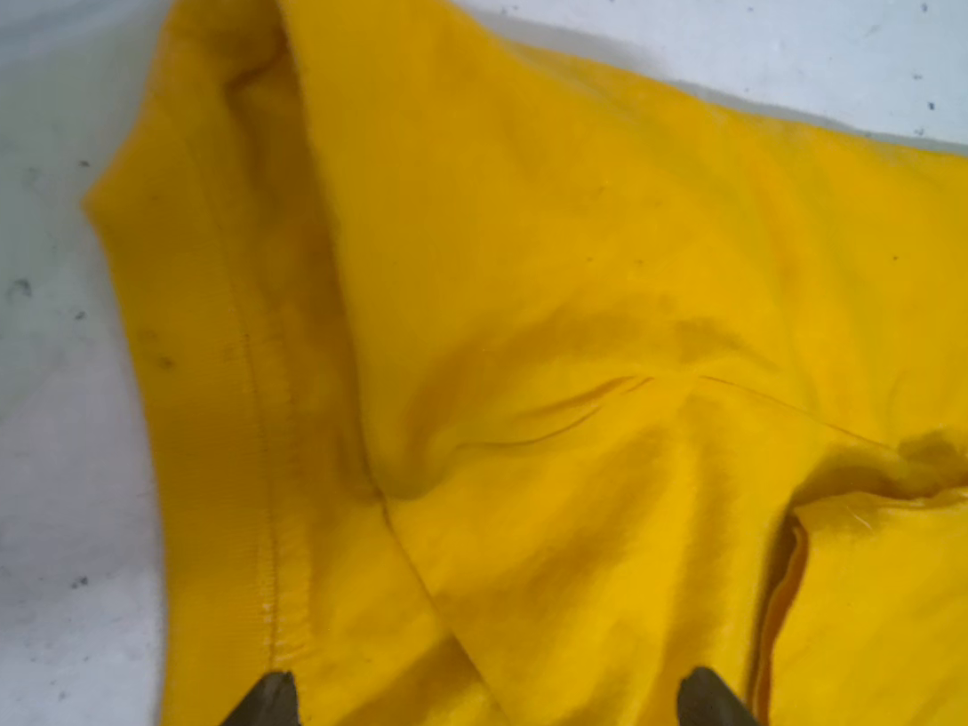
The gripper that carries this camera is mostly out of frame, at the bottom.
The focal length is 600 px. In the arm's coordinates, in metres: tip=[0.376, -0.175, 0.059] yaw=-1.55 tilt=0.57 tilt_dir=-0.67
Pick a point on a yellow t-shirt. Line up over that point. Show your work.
Yellow t-shirt: at (622, 385)
Spot straight below the gripper: (419, 614)
Gap right in the image ≈ 0.044 m
Gap up in the image ≈ 0.046 m
Image right, in the arm's axes = (cos(yaw), sin(yaw)) = (cos(-1.55), sin(-1.55)) = (0.021, -1.000)
Image up, in the arm's axes = (-sin(yaw), cos(yaw)) = (1.000, 0.021)
Move = gap right · image right + gap up · image up = 0.044 · (0.021, -1.000) + 0.046 · (1.000, 0.021) = (0.047, -0.043) m
New position = tip + move = (0.376, -0.175) + (0.047, -0.043) = (0.423, -0.218) m
Distance to move = √(0.047² + (-0.043)²) = 0.064 m
Lined up already (within 0.02 m)? 0.064 ≥ 0.02, so no
